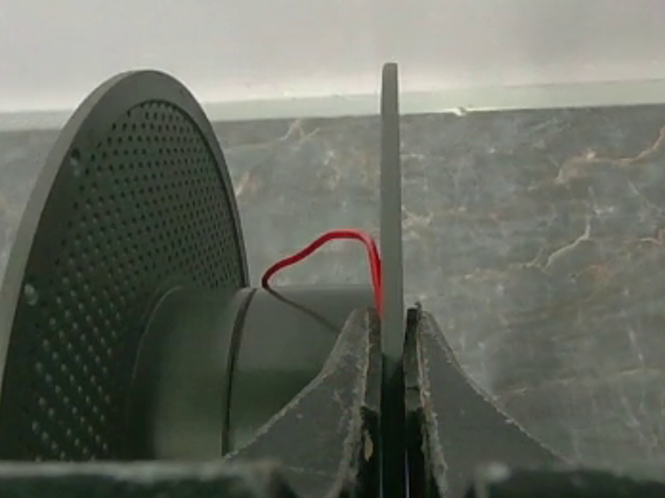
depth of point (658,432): 42.6cm
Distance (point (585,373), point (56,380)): 38.0cm
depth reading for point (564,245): 50.1cm
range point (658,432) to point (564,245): 13.8cm
